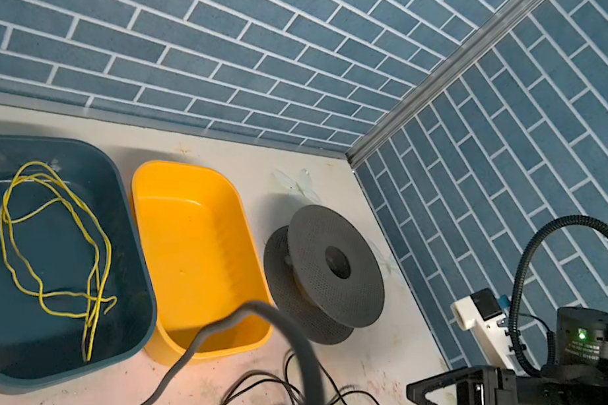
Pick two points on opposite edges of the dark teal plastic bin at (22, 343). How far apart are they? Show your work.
Physical span ~ 24.3 cm
Opposite edges: (27, 137), (71, 378)
Span in pixels = sqrt((71 - 27)**2 + (378 - 137)**2) = 245 px
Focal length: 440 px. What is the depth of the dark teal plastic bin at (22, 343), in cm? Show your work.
Distance from the camera = focal length * physical span / span in pixels = 440 * 24.3 / 245 = 43.6 cm
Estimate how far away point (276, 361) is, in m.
0.610
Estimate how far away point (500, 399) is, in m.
0.445
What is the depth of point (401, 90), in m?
0.975
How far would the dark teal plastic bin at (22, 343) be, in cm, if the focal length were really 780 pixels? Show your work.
Distance from the camera = focal length * physical span / span in pixels = 780 * 24.3 / 245 = 77.4 cm
